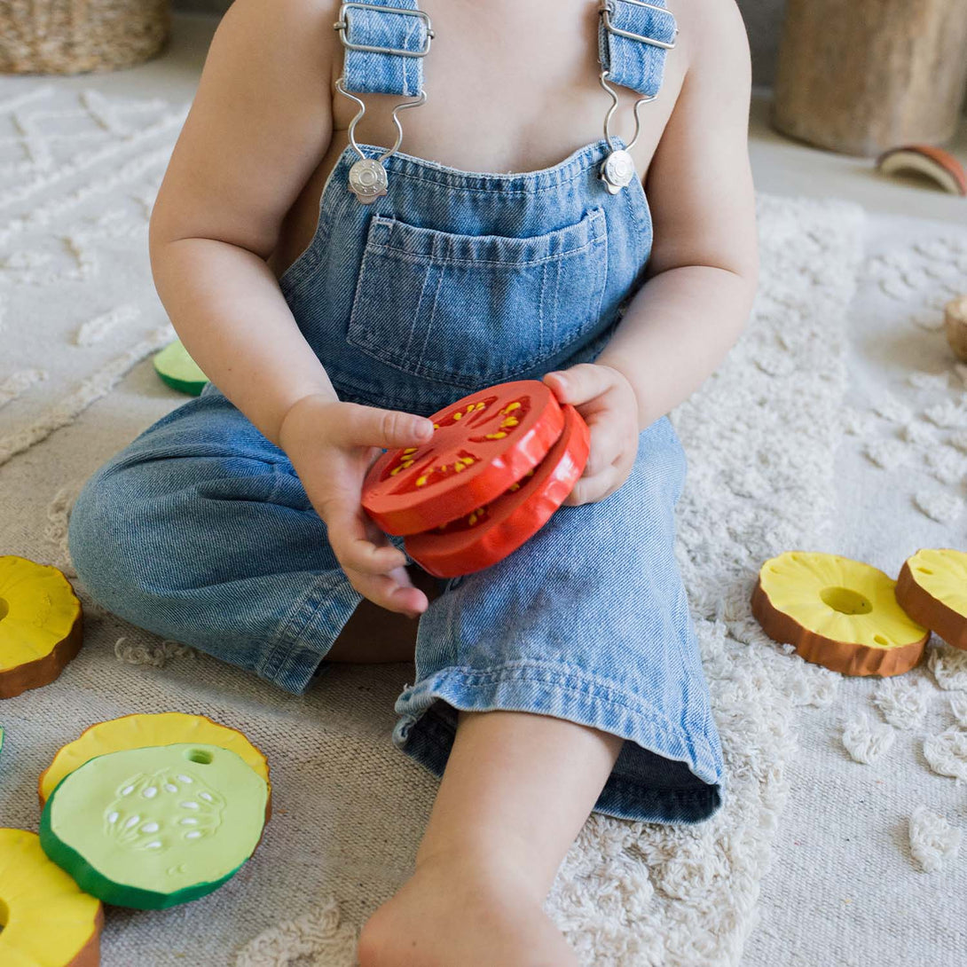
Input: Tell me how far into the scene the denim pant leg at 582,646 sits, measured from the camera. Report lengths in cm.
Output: about 53.1 centimeters
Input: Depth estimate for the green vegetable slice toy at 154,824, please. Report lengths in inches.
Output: about 19.8 inches
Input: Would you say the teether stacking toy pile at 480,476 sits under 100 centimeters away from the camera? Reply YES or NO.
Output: YES
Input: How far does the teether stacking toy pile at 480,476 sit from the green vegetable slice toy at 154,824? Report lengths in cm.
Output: about 14.7 centimeters
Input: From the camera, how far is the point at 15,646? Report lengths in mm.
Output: about 586 millimeters
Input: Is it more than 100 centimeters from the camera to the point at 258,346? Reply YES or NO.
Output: NO
